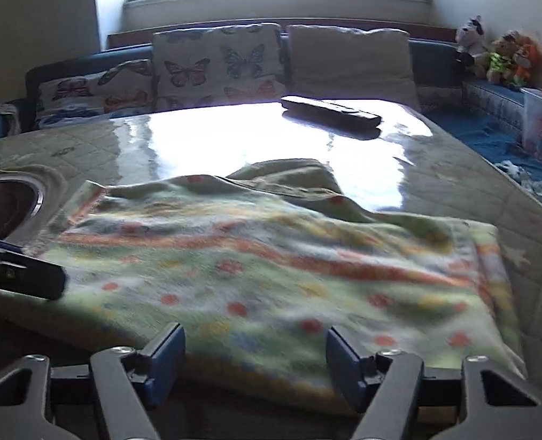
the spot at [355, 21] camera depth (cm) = 223
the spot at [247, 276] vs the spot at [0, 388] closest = spot at [0, 388]
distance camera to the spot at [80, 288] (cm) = 19
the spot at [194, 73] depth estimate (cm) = 169
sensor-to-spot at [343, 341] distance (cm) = 11
